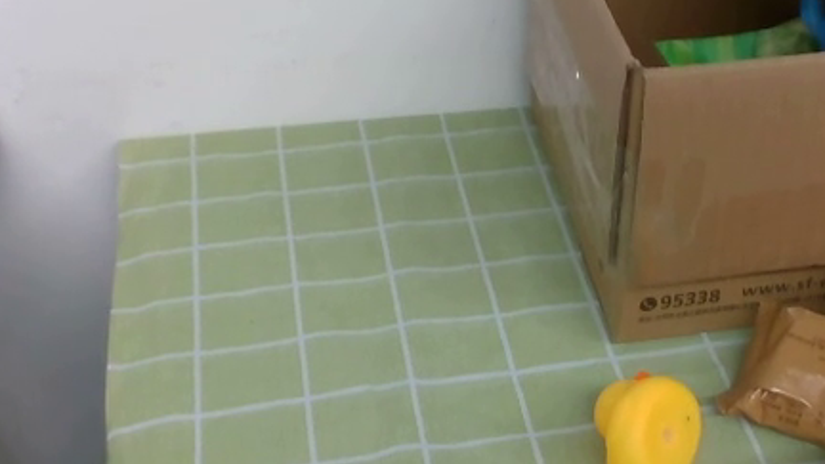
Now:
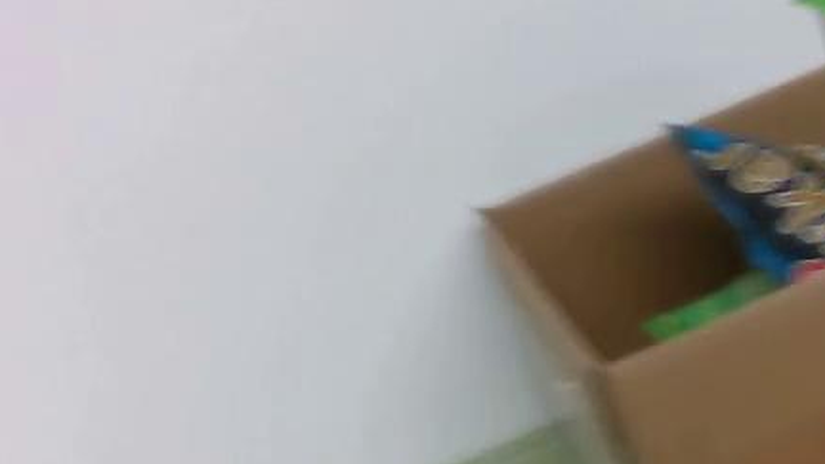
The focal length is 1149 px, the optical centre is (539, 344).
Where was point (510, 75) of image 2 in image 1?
out of view
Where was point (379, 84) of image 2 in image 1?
out of view
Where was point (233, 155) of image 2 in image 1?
out of view
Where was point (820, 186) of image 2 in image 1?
out of view
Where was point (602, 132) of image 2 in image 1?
out of view
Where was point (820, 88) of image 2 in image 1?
out of view
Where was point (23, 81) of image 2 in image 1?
out of view
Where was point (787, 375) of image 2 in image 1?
[800, 131]
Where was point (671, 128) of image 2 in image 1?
out of view
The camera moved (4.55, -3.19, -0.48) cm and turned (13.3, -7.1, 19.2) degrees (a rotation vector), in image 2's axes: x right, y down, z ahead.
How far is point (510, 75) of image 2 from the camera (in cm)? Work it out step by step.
Same point in image 1: out of view, so can't triangulate
Depth by eye: about 62.5 cm
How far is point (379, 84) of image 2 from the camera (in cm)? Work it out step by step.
Same point in image 1: out of view, so can't triangulate
Depth by eye: about 60.8 cm
